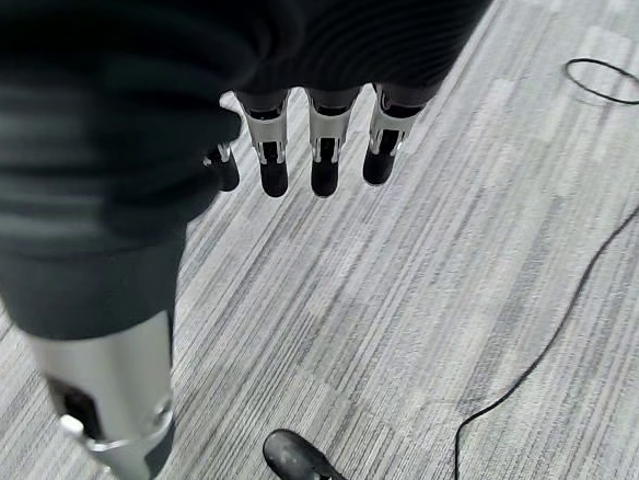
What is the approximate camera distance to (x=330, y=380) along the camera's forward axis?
57.9 centimetres

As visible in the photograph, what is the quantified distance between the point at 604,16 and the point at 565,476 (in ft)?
3.037

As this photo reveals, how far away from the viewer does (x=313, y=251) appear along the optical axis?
0.660 metres

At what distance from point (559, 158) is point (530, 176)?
0.070 m

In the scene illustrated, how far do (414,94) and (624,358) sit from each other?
0.689 meters

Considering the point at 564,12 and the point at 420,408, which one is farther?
the point at 564,12

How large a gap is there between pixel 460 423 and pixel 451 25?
609mm

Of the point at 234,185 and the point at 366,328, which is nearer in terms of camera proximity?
the point at 234,185

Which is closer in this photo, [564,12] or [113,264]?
[113,264]

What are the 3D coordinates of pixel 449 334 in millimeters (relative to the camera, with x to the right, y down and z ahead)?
(220, 163, 595)

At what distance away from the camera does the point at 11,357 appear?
0.615m

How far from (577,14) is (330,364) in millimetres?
923

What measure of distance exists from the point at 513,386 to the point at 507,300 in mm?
139

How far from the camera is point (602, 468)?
520 millimetres

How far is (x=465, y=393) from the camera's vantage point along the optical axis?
563 mm

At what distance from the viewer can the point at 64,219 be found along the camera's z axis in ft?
0.133

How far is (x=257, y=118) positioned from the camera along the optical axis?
0.447 feet

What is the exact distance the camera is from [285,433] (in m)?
0.549

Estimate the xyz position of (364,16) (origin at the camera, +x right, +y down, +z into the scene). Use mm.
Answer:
(9, -44, 72)

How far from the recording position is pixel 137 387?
5.8cm

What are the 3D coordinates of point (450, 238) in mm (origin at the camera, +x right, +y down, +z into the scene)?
(240, -2, 655)

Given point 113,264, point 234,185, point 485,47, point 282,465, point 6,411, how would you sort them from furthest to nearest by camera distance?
point 485,47 → point 6,411 → point 282,465 → point 234,185 → point 113,264

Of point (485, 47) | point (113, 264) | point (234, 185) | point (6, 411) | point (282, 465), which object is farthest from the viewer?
point (485, 47)
